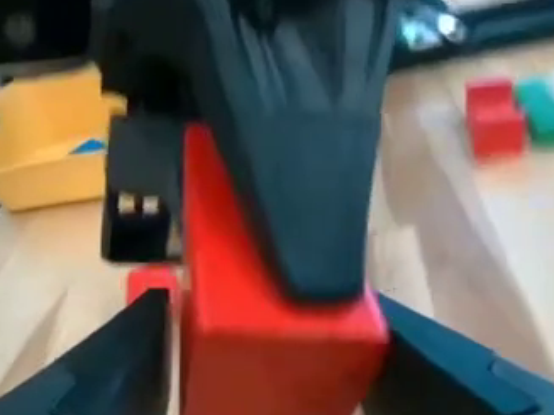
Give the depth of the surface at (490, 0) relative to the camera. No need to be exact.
approx. 0.57 meters
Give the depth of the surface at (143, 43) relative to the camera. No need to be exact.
approx. 0.11 meters
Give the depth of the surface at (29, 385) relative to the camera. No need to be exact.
approx. 0.06 meters
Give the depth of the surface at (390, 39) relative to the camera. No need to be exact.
approx. 0.11 meters
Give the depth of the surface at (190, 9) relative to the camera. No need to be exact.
approx. 0.10 meters
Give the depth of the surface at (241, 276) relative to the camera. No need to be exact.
approx. 0.08 meters
